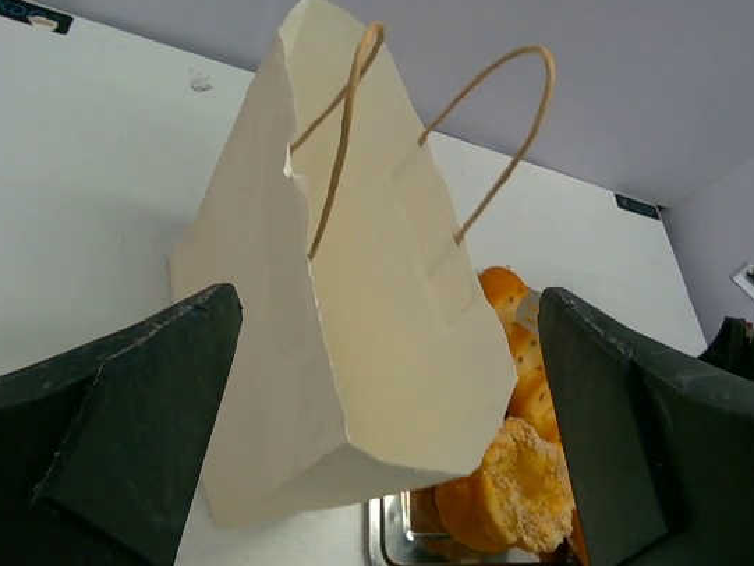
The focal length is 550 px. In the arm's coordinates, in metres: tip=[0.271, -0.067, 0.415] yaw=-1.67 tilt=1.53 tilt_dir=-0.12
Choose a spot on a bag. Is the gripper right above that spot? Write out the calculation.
Bag: pixel (335, 411)
Spot straight below the gripper: (165, 518)
Offset right in the picture ≈ 0.028 m
Offset up in the picture ≈ 0.005 m
Picture right, in the arm's axes = (cos(yaw), sin(yaw)) = (cos(-1.67), sin(-1.67)) = (-0.099, -0.995)
Picture up, in the arm's axes = (-sin(yaw), cos(yaw)) = (0.995, -0.099)
Move = offset right × picture right + offset up × picture up = 0.028 × (-0.099, -0.995) + 0.005 × (0.995, -0.099) = (0.002, -0.028) m
Goal = tip + move = (0.271, -0.067) + (0.002, -0.028) = (0.273, -0.095) m
Length of the move = √(0.002² + (-0.028)²) = 0.028 m
Lined up (within 0.02 m)? 0.028 ≥ 0.02, so no
